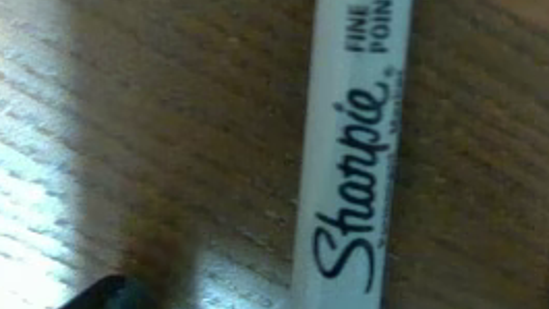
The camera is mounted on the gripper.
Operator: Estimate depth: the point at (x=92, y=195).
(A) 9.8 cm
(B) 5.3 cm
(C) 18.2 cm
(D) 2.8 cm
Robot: A
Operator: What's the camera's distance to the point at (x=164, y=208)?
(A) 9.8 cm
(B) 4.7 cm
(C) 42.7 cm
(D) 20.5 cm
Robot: A
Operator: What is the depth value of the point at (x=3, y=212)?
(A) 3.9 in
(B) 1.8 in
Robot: A
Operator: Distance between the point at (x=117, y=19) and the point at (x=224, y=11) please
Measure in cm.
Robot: 1.4 cm
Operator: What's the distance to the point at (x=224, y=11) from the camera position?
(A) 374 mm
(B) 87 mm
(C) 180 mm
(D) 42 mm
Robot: B
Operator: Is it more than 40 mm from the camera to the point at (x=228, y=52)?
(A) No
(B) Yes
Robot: B
